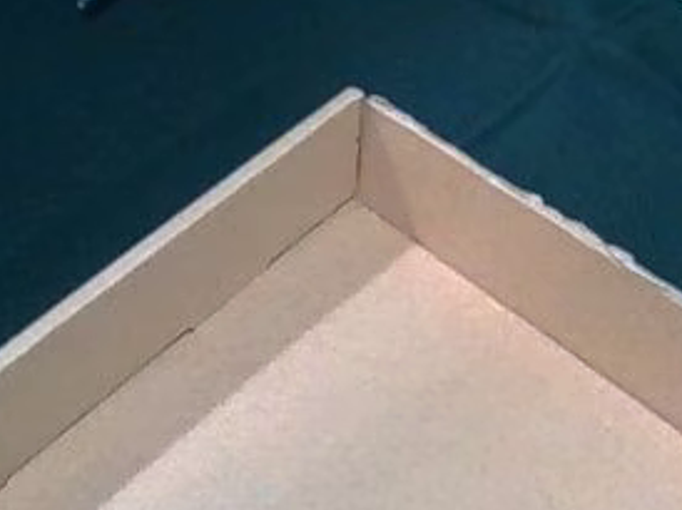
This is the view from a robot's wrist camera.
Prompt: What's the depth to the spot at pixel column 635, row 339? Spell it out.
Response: Two hundred forty-eight millimetres.

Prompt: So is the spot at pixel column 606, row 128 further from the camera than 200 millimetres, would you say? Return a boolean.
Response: True

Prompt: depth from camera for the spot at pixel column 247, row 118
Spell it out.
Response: Three hundred seventeen millimetres.

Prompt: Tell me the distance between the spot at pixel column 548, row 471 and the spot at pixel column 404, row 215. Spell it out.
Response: Eighty-two millimetres.

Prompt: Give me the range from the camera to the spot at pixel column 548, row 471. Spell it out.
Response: Two hundred forty-five millimetres.

